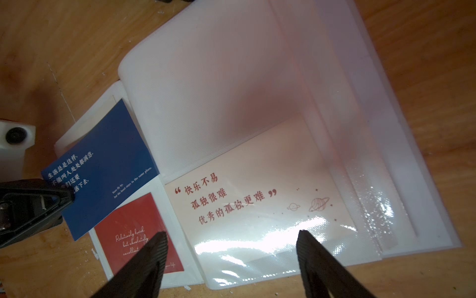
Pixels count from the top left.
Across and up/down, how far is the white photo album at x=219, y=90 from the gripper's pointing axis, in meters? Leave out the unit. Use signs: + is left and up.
[0.015, 0.062]

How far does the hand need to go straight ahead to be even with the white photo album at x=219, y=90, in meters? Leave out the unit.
0.096

